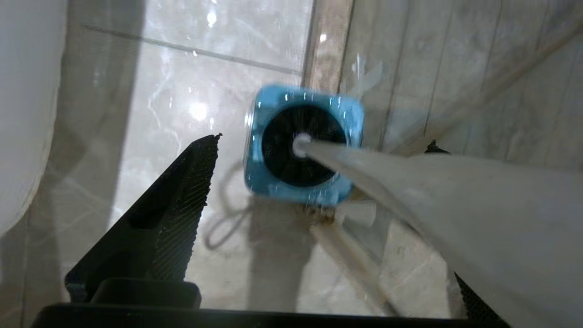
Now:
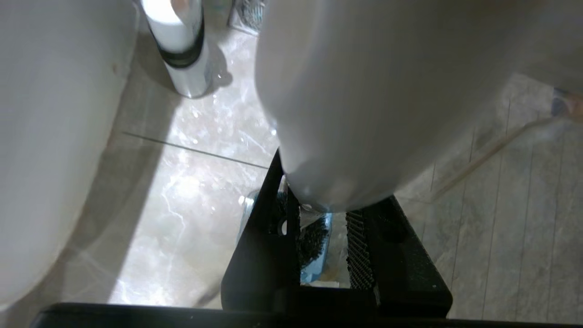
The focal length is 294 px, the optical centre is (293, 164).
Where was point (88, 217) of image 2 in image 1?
[64, 137]
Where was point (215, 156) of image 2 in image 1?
[208, 54]
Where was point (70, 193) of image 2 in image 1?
[31, 109]
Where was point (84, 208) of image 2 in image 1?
[56, 127]
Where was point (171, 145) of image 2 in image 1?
[150, 42]
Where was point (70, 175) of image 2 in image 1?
[23, 84]
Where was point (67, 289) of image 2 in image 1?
[59, 218]
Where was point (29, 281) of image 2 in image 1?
[14, 211]
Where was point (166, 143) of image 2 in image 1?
[142, 39]
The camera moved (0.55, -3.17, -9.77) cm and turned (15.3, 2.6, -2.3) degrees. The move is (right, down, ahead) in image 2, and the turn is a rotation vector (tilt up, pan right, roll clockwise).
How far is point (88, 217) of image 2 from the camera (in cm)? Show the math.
Same point in image 1: (64, 137)
Lens distortion: small
With the camera's turn undone = (64, 137) rotated by (-15.3, -2.6, 2.3) degrees = (40, 207)
Shift in x = 40 - 88 = -48 px
Pixels from centre = 40 - 293 = -253 px
Depth = (focal length * move right - pixels from centre * move ahead) / shift = (294 * 0.55 - (-253) * (-9.77)) / (-48) = (161.7 - 2471.81) / (-48) = -2310.11 / (-48) = 48.1 cm
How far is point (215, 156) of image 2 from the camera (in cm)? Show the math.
Same point in image 1: (208, 54)
Lens distortion: small
With the camera's turn undone = (208, 54) rotated by (-15.3, -2.6, 2.3) degrees = (202, 133)
Shift in y = 133 - 156 = -23 px
Pixels from centre = 133 - 164 = -31 px
Depth = (focal length * move down - pixels from centre * move ahead) / shift = (294 * (-3.17) - (-31) * (-9.77)) / (-23) = (-931.98 - 302.87) / (-23) = -1234.85 / (-23) = 53.7 cm
